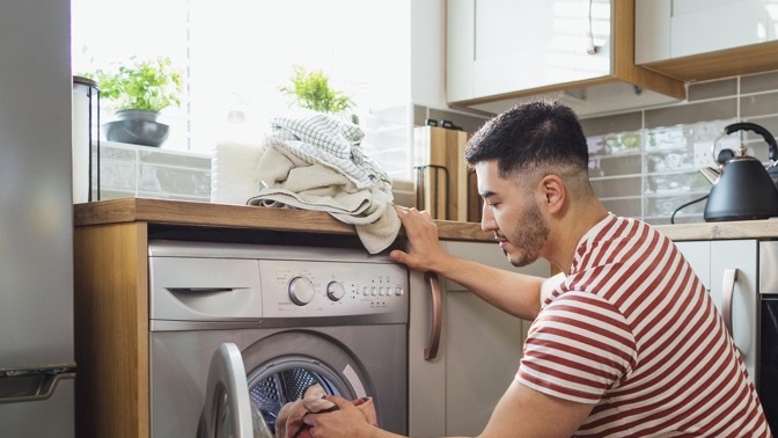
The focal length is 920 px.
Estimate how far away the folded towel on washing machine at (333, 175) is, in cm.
185.3
